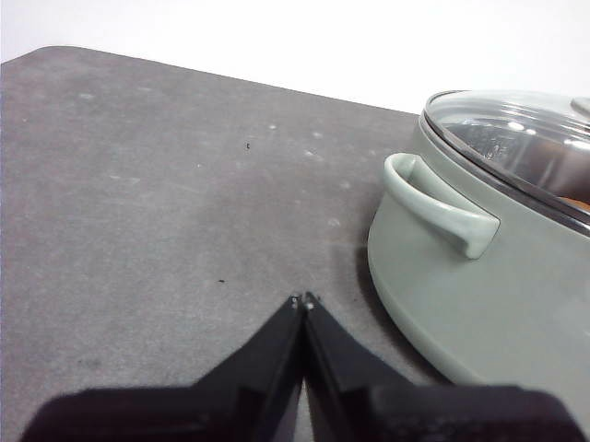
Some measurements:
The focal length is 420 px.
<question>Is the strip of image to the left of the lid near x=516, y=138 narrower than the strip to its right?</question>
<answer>no</answer>
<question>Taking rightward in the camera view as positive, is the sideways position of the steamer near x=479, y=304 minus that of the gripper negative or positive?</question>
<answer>positive</answer>
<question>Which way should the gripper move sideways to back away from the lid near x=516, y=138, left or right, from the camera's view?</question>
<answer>left</answer>
